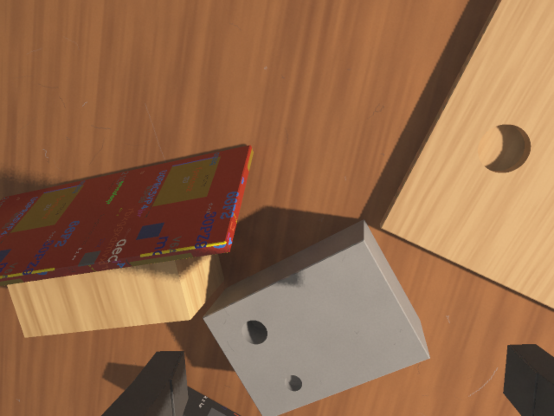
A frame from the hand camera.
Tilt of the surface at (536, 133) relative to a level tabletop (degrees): 0
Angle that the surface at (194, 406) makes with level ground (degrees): 90
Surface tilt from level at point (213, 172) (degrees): 62
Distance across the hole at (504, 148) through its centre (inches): 0.9
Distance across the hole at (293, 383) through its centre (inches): 0.4
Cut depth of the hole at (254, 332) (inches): 0.6
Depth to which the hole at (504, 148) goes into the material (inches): 0.3
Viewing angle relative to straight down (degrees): 17
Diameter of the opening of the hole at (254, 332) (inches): 0.5
